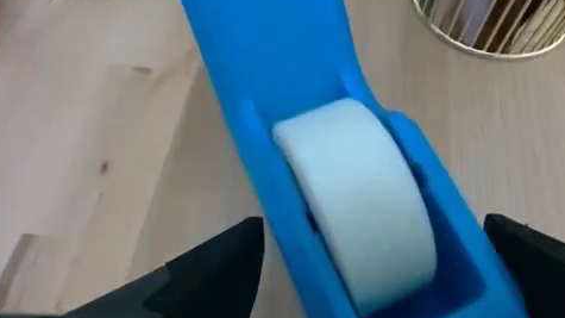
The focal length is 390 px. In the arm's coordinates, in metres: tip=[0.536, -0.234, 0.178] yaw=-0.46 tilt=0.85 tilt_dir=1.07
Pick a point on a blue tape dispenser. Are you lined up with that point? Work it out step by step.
Blue tape dispenser: pixel (334, 174)
Spot straight below the gripper: (373, 229)
Error right in the picture ≈ -0.013 m
Error up in the picture ≈ 0.000 m
Picture right, in the arm's axes = (cos(yaw), sin(yaw)) = (cos(-0.46), sin(-0.46)) = (0.896, -0.444)
Picture up, in the arm's axes = (-sin(yaw), cos(yaw)) = (0.444, 0.896)
Move = error right × picture right + error up × picture up = -0.013 × (0.896, -0.444) + 0.000 × (0.444, 0.896) = (-0.012, 0.006) m
Goal = tip + move = (0.536, -0.234) + (-0.012, 0.006) = (0.524, -0.228) m
Length of the move = √((-0.012)² + 0.006²) = 0.013 m
Lined up (within 0.02 m)? 0.013 < 0.02, so yes
